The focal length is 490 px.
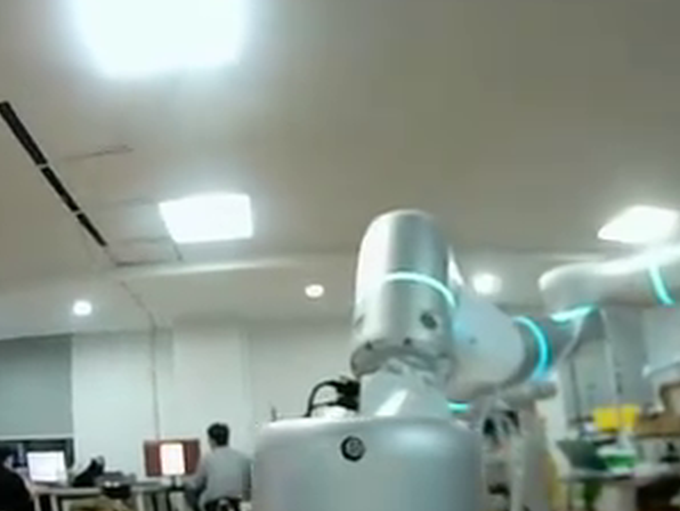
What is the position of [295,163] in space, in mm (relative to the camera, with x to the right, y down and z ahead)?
(-265, -553, 2834)

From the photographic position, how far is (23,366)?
14.808 feet

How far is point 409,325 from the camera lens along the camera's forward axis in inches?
16.40

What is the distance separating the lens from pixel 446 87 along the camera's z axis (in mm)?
2263

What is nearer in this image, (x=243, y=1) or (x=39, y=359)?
(x=243, y=1)

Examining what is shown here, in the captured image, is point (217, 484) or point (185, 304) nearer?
point (217, 484)

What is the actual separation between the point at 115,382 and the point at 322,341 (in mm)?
2266

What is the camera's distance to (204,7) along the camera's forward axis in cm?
161.2

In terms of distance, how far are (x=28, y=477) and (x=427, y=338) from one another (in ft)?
17.766

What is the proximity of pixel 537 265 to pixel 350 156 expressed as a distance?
101.91 inches

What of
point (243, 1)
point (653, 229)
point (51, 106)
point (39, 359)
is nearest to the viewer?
point (243, 1)

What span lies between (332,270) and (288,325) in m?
1.052

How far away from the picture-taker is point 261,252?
3948mm

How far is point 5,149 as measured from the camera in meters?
2.116

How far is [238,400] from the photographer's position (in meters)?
4.617

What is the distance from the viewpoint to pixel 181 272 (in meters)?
3.901

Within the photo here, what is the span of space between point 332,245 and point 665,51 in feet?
9.314

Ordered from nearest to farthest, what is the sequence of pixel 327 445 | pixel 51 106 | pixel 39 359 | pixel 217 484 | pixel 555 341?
1. pixel 327 445
2. pixel 555 341
3. pixel 51 106
4. pixel 217 484
5. pixel 39 359

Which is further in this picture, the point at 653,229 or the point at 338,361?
the point at 338,361

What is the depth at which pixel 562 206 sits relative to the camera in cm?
349.6

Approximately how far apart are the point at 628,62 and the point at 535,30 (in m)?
0.565

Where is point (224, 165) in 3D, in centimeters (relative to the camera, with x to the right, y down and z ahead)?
(-67.1, -54.1, 275.1)

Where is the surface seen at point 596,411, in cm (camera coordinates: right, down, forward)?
(265.8, 154.0, 430.2)
